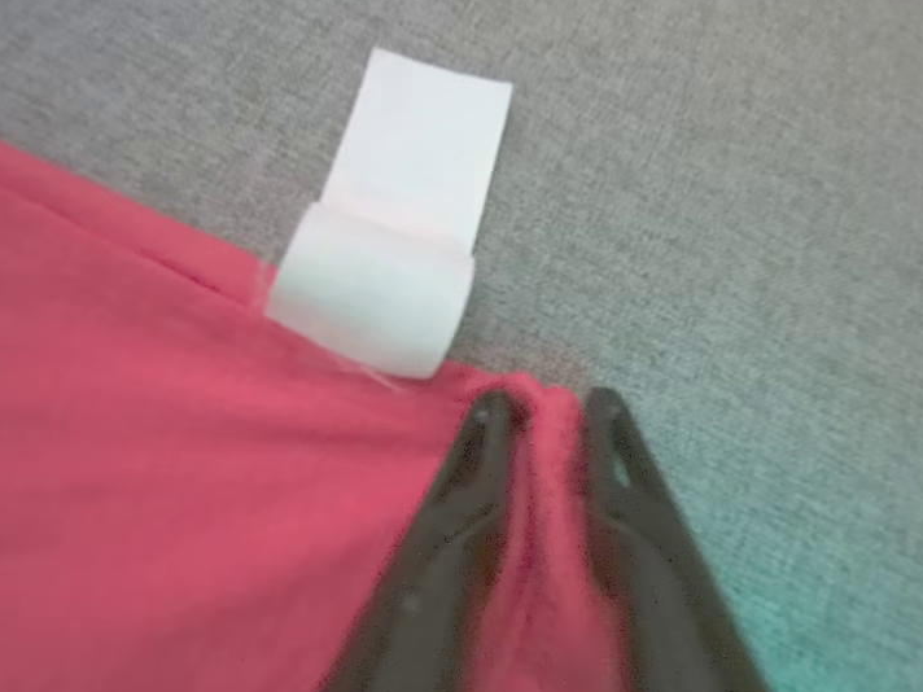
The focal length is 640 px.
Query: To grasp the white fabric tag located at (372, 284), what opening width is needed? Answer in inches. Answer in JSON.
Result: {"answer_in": 1.0}
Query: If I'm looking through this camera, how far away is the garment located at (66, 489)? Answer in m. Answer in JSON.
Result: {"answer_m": 0.079}
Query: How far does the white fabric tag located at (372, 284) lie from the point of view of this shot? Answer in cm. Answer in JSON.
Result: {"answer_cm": 8.9}
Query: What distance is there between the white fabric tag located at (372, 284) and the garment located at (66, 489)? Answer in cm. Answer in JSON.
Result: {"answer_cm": 4.6}
